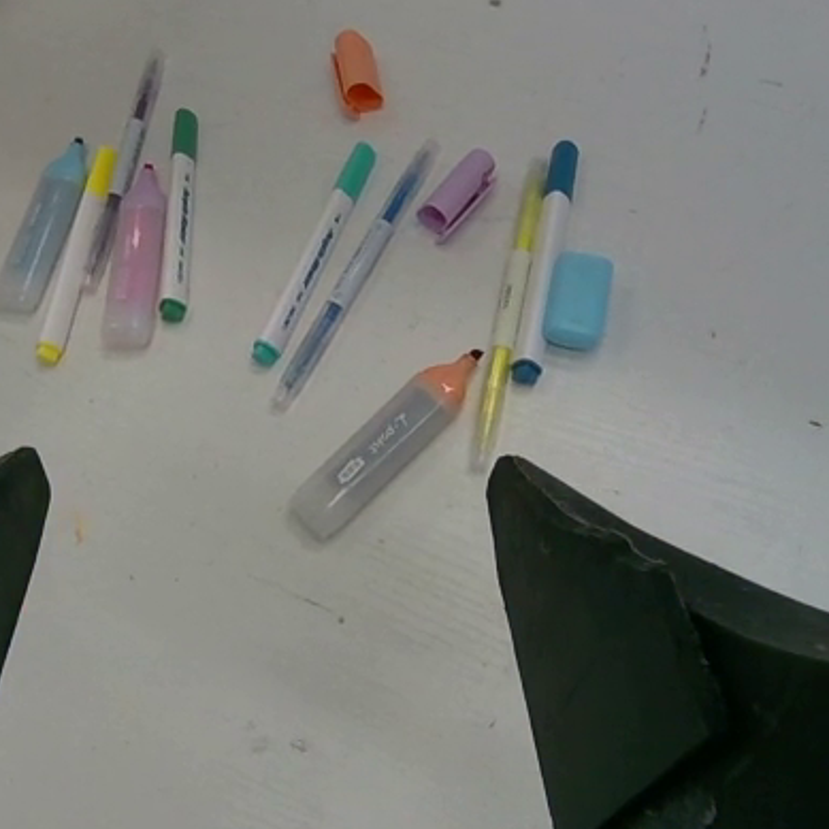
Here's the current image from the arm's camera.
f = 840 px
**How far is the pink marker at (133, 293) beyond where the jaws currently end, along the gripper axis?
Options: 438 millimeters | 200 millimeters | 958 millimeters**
200 millimeters

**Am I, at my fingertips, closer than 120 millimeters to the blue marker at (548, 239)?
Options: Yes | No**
No

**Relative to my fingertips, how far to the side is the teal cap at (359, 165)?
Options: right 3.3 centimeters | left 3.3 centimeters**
right 3.3 centimeters

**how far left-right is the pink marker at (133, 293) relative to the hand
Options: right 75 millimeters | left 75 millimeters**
left 75 millimeters

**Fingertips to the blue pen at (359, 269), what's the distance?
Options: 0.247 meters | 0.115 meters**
0.247 meters

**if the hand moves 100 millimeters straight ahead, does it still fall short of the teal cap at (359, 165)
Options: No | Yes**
Yes

